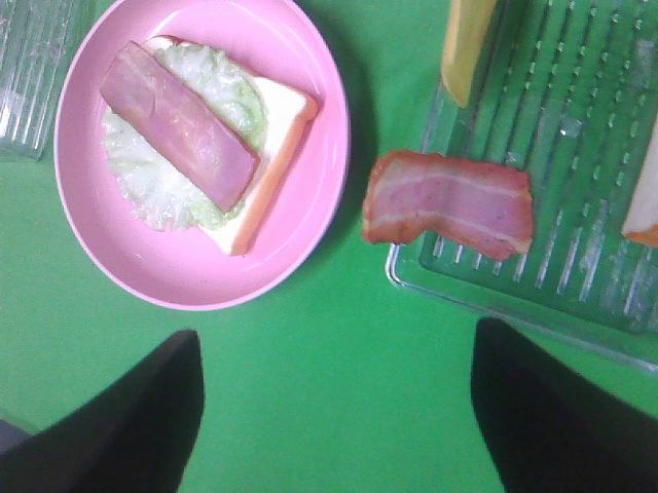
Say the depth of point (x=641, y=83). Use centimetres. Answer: 26.2 cm, roughly.
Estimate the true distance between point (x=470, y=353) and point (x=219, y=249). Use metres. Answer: Just about 0.167 m.
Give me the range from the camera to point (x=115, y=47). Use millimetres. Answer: Somewhere near 351 mm.
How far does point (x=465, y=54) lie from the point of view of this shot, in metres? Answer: Depth: 0.261 m.
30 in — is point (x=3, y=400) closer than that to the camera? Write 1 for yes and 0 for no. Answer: 1
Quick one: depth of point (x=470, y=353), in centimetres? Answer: That's 28.8 cm.
